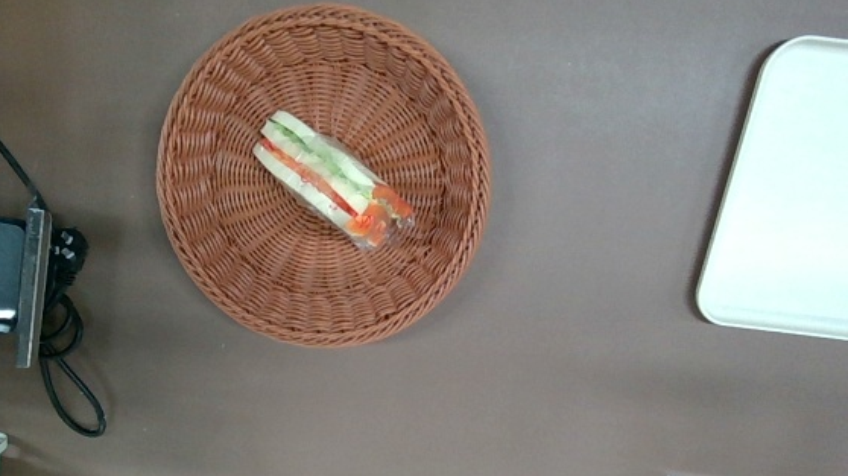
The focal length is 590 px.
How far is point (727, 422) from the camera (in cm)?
61.2
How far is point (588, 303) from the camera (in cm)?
58.7
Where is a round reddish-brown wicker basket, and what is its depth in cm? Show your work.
Pixel: (227, 268)
Edges: (322, 5), (322, 345)
Size in the image = 345 − 5 = 340 px
Real size ≈ 29.4 cm
Depth = focal length × real size ÷ size in the image = 590 × 29.4 ÷ 340 = 51.0 cm
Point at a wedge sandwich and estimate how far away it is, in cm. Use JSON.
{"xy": [332, 181], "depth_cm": 47.9}
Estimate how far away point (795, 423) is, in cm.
61.1
